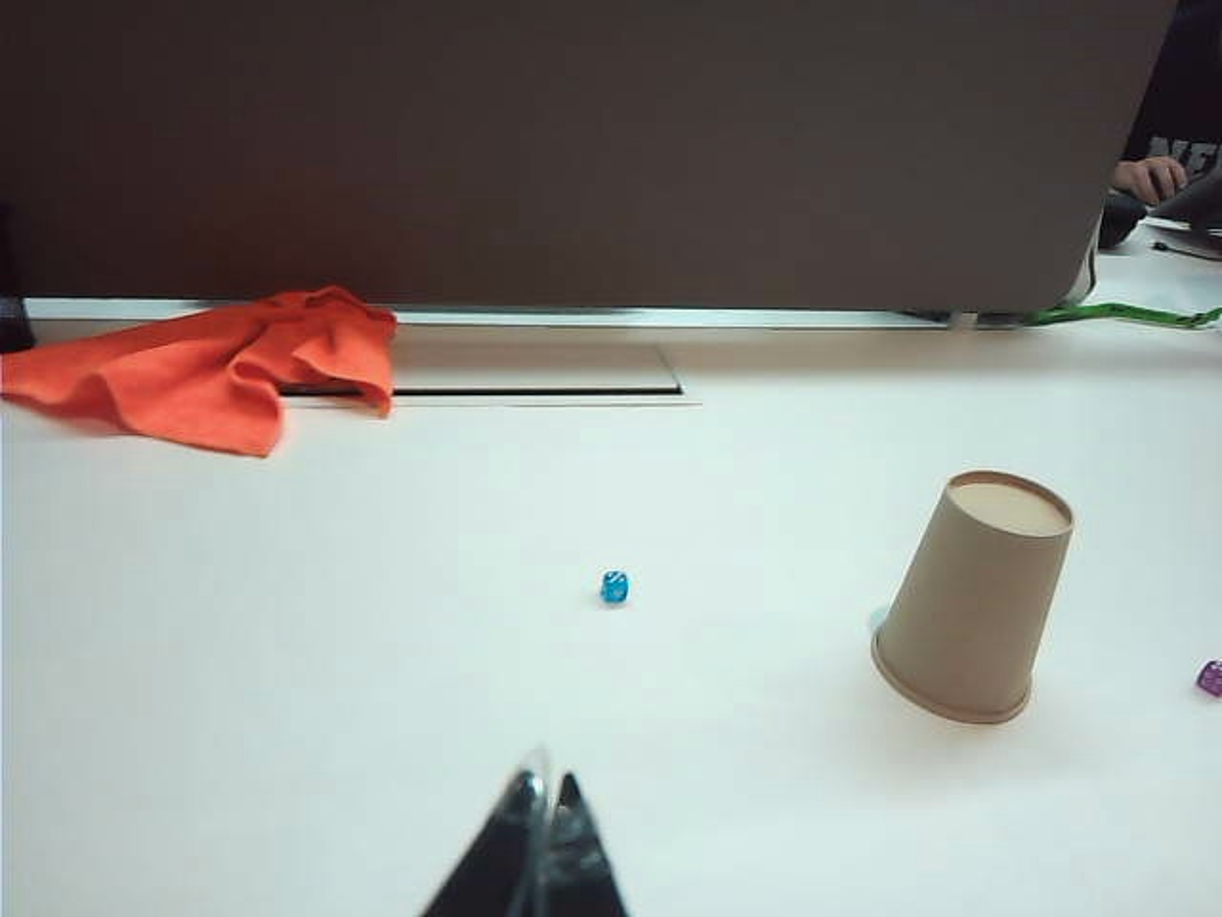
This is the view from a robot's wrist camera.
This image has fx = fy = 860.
The distance from the dice seen at x=615, y=587 to the paper cup seen at x=978, y=595 is 168 millimetres.
The range from the camera to the dice is 434 millimetres.
The paper cup appears at a camera distance of 367 millimetres.
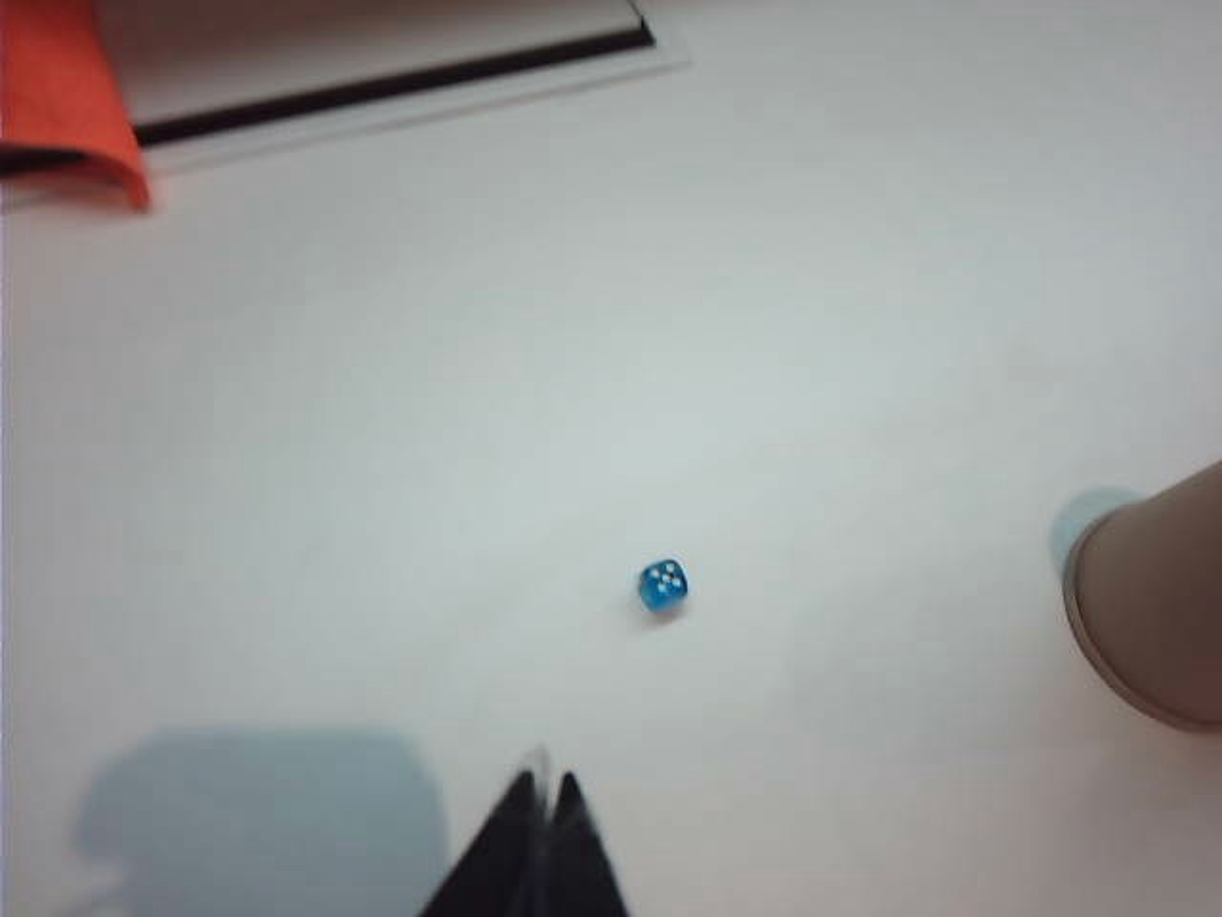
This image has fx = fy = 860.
The range from the camera to the blue die is 256 millimetres.
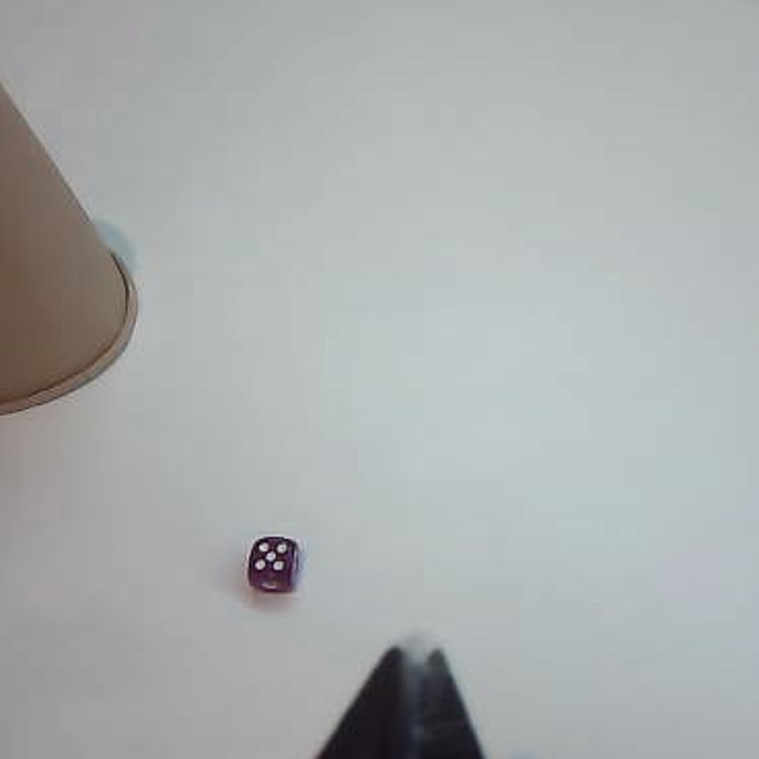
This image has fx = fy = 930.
The range from the camera to the purple die is 259 millimetres.
